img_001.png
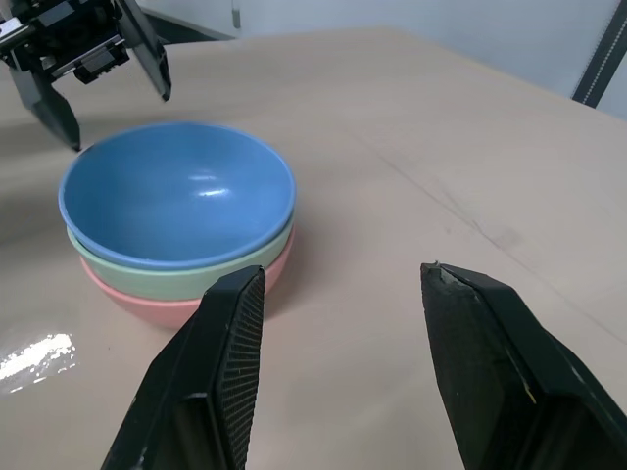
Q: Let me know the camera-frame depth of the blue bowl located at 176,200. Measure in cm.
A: 28.7
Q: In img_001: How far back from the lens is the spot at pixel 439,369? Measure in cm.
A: 8.8
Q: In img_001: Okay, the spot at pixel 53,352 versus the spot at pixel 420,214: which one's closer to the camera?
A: spot at pixel 53,352
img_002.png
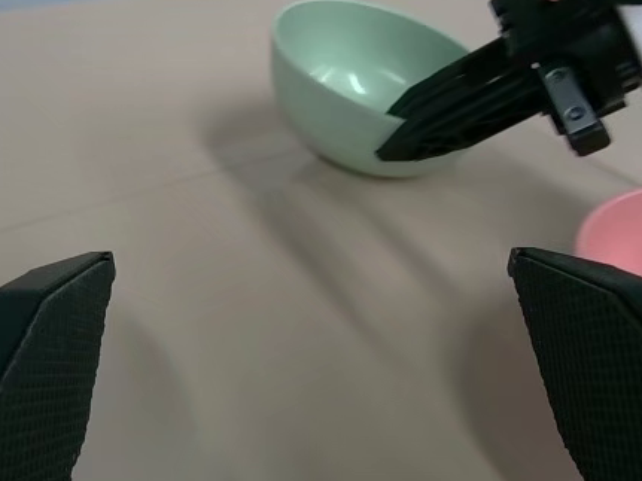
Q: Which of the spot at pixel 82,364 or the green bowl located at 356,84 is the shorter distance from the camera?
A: spot at pixel 82,364
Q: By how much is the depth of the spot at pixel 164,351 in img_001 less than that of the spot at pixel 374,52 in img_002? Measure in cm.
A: 31.4
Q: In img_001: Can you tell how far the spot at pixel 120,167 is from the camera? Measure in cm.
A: 26.5
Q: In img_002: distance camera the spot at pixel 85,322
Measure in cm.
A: 8.4
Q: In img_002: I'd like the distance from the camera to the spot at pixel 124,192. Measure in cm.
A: 33.1
